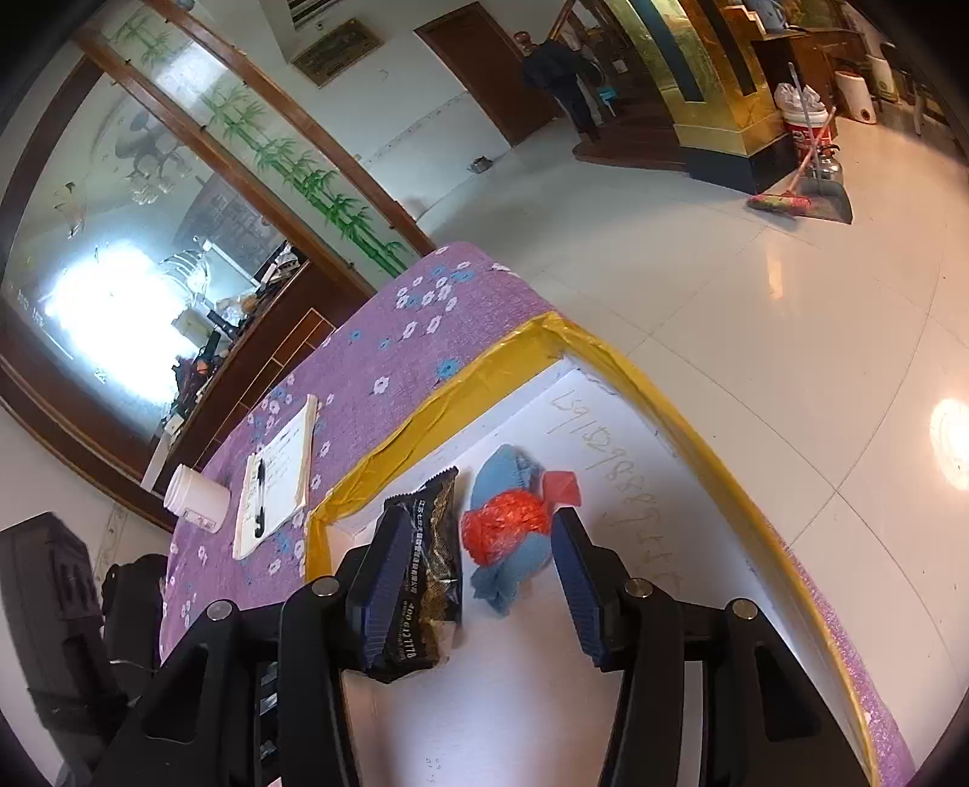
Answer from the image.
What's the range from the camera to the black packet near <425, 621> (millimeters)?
167mm

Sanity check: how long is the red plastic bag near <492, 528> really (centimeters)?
4.1cm

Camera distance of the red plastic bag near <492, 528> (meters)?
0.163m

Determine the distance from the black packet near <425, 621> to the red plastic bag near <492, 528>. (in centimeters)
6.3cm

